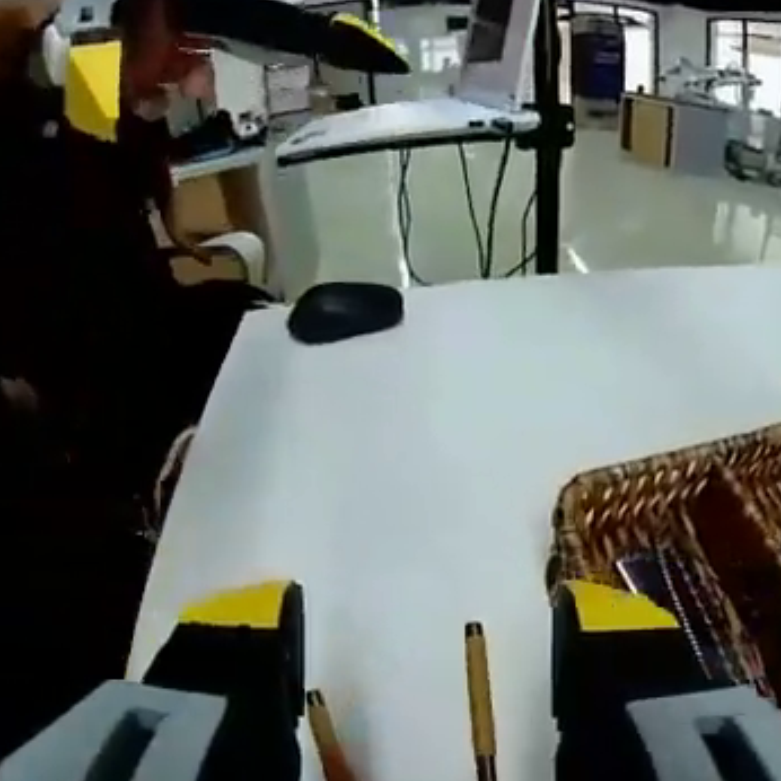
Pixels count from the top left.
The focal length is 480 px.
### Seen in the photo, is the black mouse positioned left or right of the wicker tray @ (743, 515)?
Left

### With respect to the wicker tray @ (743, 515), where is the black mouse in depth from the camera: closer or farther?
Farther

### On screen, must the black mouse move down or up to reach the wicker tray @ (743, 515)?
Down

